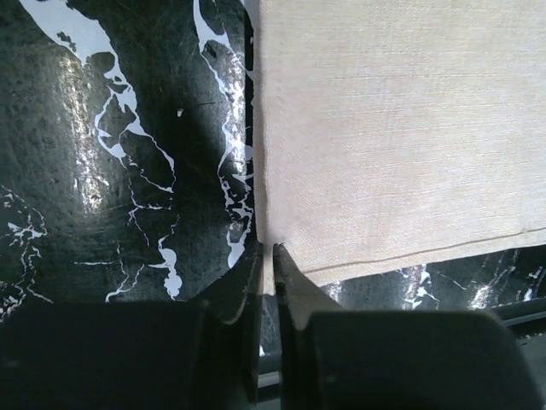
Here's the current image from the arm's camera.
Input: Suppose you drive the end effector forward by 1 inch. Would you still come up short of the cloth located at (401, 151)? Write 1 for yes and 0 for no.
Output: 1
